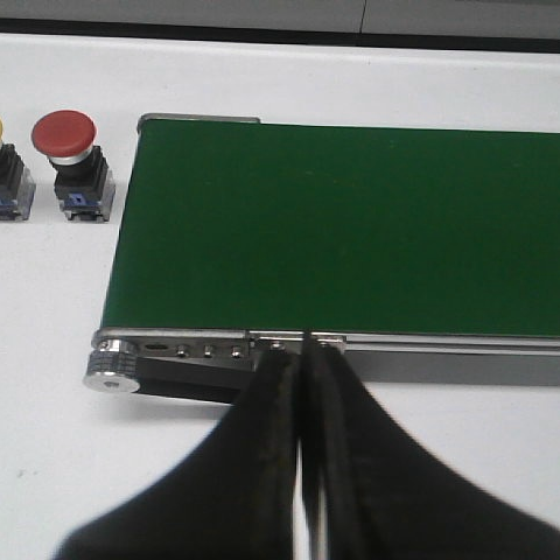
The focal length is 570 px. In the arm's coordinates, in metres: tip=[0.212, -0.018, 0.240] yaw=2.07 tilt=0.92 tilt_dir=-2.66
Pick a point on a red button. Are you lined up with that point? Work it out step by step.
Red button: pixel (64, 133)
Where the gripper would land if lowered straight down: (271, 545)
Gap right in the image ≈ -0.138 m
Gap up in the image ≈ 0.221 m
Image right, in the arm's axes = (cos(yaw), sin(yaw)) = (cos(2.07), sin(2.07)) = (-0.479, 0.878)
Image up, in the arm's axes = (-sin(yaw), cos(yaw)) = (-0.878, -0.479)
Move = gap right × image right + gap up × image up = -0.138 × (-0.479, 0.878) + 0.221 × (-0.878, -0.479) = (-0.128, -0.227) m
New position = tip + move = (0.212, -0.018) + (-0.128, -0.227) = (0.084, -0.245) m
Distance to move = √((-0.128)² + (-0.227)²) = 0.261 m
Lined up (within 0.02 m)? 0.261 ≥ 0.02, so no
